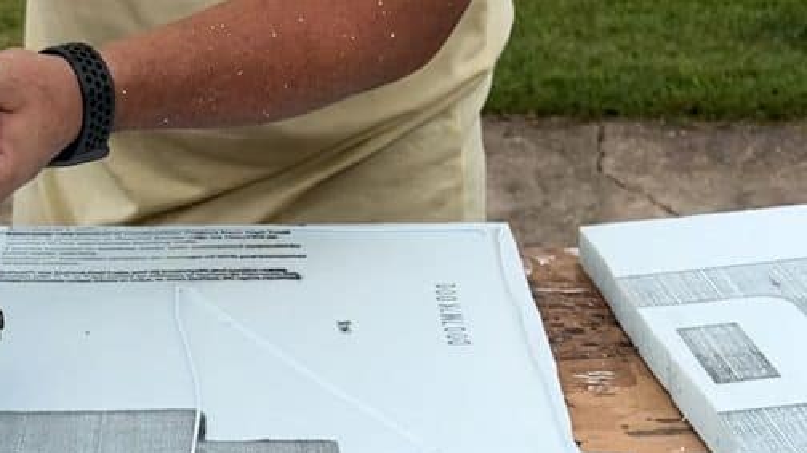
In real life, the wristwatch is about 6 centimeters long.
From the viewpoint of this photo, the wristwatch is 131 centimeters away.
